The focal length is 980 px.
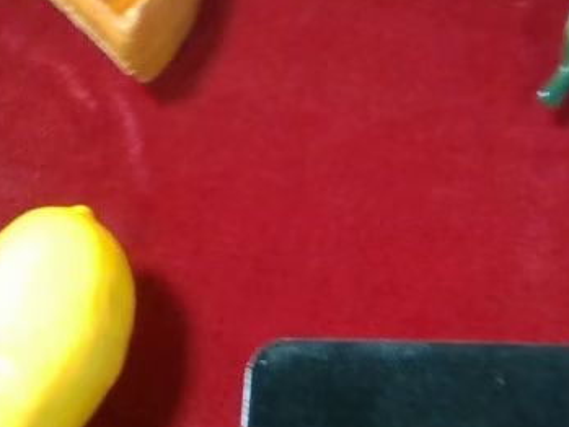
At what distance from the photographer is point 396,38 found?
423mm

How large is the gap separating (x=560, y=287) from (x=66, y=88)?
0.23 m

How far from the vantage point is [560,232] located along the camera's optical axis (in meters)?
0.38

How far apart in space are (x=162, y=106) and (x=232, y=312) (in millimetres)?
99

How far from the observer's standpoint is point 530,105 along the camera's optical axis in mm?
402

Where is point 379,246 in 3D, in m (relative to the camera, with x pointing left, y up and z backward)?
(-0.037, -0.013, -0.386)

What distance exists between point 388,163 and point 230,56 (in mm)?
87

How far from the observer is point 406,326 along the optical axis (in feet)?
1.22

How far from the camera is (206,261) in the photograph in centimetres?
39.4

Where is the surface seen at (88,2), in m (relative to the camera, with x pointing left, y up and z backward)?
(0.080, 0.086, -0.412)

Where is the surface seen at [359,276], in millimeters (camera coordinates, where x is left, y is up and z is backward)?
(-29, -25, -383)

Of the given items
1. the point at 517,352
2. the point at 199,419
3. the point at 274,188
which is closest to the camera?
the point at 517,352

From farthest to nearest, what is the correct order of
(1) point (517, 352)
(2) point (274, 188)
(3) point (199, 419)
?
(2) point (274, 188), (3) point (199, 419), (1) point (517, 352)

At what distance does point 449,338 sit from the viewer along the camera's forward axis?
0.37 m

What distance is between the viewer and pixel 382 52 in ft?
1.38

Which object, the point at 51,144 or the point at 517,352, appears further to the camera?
the point at 51,144

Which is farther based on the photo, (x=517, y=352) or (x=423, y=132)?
(x=423, y=132)

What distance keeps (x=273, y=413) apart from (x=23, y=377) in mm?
84

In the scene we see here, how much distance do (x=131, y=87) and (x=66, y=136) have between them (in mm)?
35

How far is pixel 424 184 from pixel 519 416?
0.11 m

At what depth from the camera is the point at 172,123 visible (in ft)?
1.38

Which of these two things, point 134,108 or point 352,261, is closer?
point 352,261

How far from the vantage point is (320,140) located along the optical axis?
0.41 m
